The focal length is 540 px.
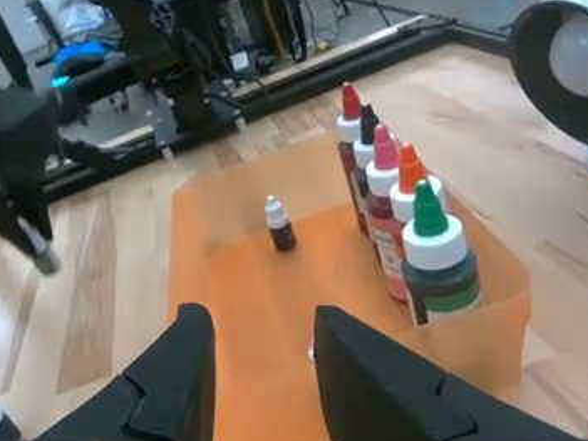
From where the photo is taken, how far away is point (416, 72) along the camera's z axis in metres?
0.724

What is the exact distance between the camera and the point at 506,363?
284 mm

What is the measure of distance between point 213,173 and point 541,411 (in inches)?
11.57

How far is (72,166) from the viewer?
0.749m

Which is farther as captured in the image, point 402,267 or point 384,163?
point 384,163

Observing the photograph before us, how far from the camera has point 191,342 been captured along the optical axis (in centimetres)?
8.5

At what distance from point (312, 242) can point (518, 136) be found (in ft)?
0.690

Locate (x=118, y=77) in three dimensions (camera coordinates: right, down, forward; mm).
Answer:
(-372, -302, 1115)

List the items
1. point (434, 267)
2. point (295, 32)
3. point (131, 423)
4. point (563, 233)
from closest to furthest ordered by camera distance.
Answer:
point (131, 423) < point (434, 267) < point (563, 233) < point (295, 32)

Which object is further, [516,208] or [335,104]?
[335,104]

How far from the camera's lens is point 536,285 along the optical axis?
35.4cm

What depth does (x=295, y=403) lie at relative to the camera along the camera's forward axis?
26.6 centimetres

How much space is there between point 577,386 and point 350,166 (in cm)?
19.9

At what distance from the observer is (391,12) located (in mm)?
3952

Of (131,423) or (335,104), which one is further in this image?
(335,104)

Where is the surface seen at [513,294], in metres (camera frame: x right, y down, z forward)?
(0.099, 0.034, 0.265)

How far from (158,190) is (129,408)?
606 mm

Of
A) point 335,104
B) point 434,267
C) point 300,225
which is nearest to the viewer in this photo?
point 434,267

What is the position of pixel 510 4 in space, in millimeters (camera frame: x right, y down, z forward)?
(1246, -1266, 3420)

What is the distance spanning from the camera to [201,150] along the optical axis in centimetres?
71.8

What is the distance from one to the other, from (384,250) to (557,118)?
16.4cm

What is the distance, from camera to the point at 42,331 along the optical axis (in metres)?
0.456

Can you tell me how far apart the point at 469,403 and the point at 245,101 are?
2.427 ft
